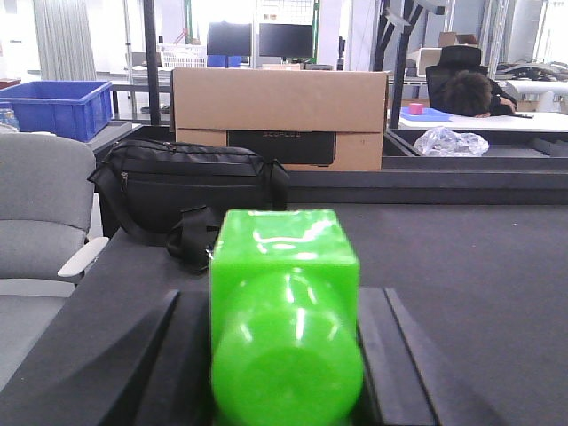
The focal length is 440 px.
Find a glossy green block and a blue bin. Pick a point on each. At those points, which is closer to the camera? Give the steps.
Glossy green block: at (286, 346), depth: about 7.6 cm
Blue bin: at (55, 105), depth: about 142.5 cm
Compare the depths: 7.6 < 142.5
Closer: glossy green block
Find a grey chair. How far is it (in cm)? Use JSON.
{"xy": [40, 204], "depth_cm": 118.9}
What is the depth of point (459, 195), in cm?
98.1
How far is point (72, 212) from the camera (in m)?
1.180
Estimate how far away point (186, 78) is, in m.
0.906
